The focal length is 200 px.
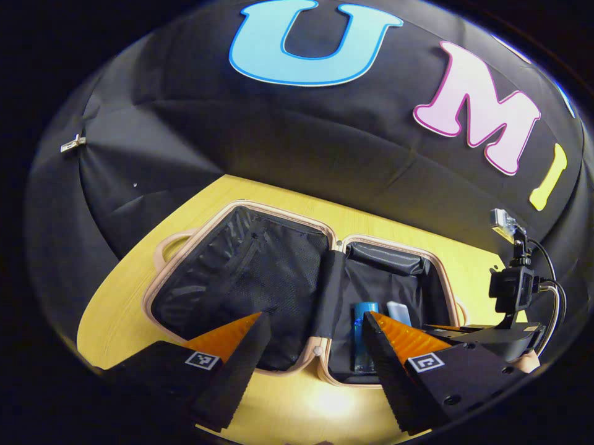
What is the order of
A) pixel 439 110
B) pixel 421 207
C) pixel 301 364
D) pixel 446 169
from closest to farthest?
pixel 301 364, pixel 439 110, pixel 446 169, pixel 421 207

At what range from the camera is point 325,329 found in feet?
0.713

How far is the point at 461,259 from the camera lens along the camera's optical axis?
44.4 cm

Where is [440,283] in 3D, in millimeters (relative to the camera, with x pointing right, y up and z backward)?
(274, -136, -290)

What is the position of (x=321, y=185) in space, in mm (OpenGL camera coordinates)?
(61, 108, -491)

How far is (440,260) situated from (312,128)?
16.00 inches

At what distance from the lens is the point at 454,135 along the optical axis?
0.874ft

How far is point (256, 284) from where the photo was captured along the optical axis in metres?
0.295

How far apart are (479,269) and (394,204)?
1.327ft

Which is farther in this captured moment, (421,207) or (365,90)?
(421,207)

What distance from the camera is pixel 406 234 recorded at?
501 millimetres

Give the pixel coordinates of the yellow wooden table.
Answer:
(121, 303)

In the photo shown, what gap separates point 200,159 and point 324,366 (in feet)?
1.916

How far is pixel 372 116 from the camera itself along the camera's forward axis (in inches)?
11.91

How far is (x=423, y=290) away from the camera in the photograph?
325 millimetres

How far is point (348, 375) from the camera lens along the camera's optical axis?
19.7 centimetres

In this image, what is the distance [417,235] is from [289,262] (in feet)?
1.332
